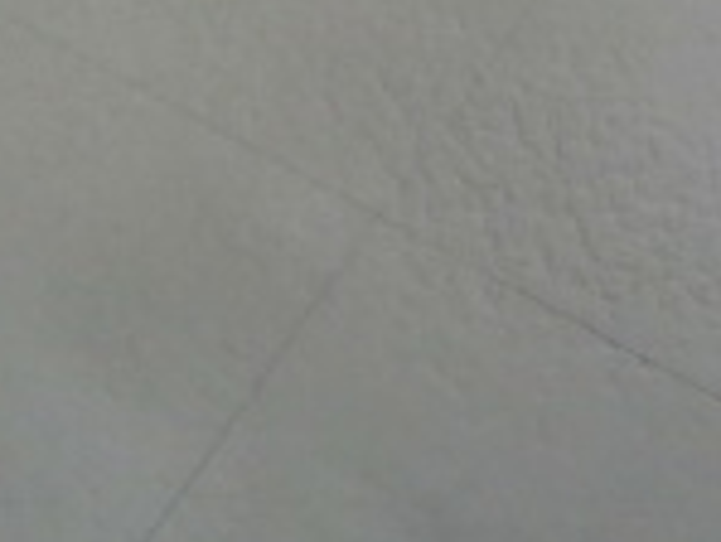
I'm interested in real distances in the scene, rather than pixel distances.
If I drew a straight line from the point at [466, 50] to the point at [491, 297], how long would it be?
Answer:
5.4 cm
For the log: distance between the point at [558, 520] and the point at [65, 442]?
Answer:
8.7 cm
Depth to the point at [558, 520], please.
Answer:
17.4 cm
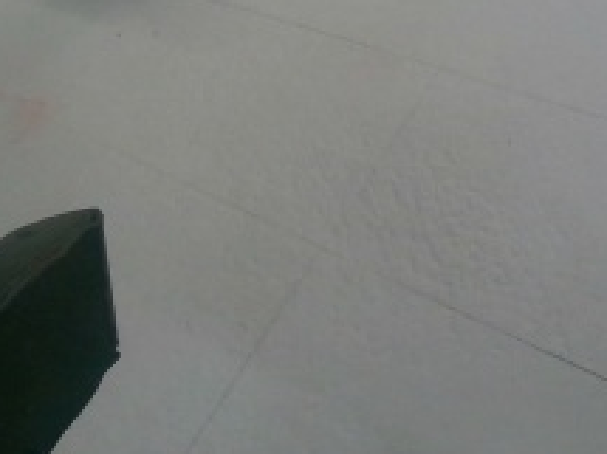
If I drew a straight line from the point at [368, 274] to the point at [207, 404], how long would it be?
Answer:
6.5 cm
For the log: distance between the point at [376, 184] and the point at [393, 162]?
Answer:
1.2 cm
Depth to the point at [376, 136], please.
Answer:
23.5 cm
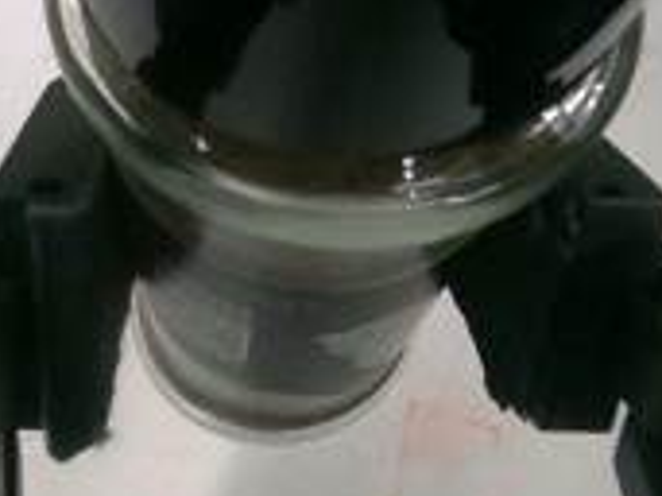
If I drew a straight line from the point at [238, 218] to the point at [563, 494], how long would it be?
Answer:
17.7 cm
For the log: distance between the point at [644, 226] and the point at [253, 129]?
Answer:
3.8 cm
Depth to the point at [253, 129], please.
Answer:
6.0 cm
